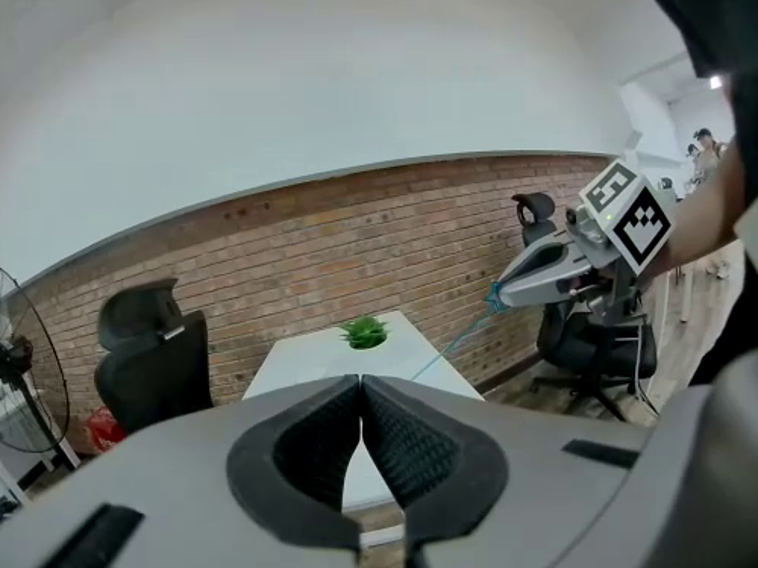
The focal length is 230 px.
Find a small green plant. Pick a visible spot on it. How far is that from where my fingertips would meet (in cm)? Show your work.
Where the fingertips would meet: pixel (372, 365), depth ≈ 11.0 cm
Small green plant: pixel (364, 332), depth ≈ 59.6 cm
Ahead = object depth - fingertip depth = 59.6 - 11.0 = 48.6 cm
Right of the fingertips ≈ 1.3 cm
Down from the fingertips ≈ 13.9 cm
Total distance = sqrt(ahead^2 + right^2 + down^2) = sqrt(48.6^2 + 1.3^2 + 13.9^2) = 50.6 cm
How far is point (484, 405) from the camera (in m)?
0.070
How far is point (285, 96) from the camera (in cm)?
84.9
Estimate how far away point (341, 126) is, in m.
0.903
